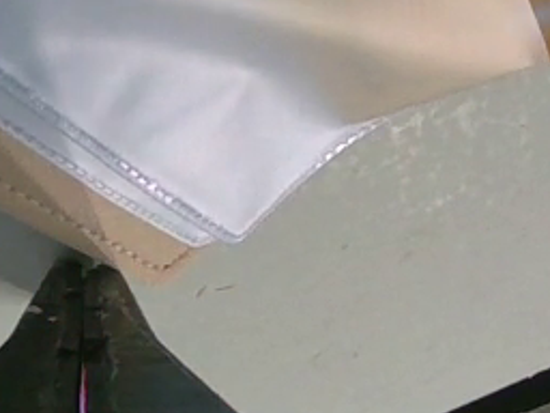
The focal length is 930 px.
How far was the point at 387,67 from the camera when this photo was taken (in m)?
0.12

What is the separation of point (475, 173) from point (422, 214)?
1.2cm

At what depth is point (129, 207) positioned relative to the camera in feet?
0.41

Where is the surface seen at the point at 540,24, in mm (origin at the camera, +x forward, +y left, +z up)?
(118, -31, 22)

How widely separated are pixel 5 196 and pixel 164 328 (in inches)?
2.38

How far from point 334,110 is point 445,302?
0.09 meters

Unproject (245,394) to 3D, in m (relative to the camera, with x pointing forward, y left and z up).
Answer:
(0.208, 0.007, -0.041)

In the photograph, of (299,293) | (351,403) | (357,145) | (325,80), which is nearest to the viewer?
(325,80)

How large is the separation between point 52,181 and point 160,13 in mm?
28

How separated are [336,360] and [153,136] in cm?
10.8

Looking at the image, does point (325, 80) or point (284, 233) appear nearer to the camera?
point (325, 80)

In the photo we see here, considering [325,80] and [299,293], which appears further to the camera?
[299,293]

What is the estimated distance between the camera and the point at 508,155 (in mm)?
170

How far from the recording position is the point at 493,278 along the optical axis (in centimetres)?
20.9

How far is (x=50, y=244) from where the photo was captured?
0.14m

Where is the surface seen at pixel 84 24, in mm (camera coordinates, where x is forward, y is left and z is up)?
(98, 21, 20)

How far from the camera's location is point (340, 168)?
0.15 m

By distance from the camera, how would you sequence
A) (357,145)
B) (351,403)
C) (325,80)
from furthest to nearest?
(351,403) → (357,145) → (325,80)

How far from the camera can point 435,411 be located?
262 mm

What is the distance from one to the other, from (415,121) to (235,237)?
3.5 centimetres

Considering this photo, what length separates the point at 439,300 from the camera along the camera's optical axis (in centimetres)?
20.7

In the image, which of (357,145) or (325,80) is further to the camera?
(357,145)

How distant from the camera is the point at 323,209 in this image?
16.1cm
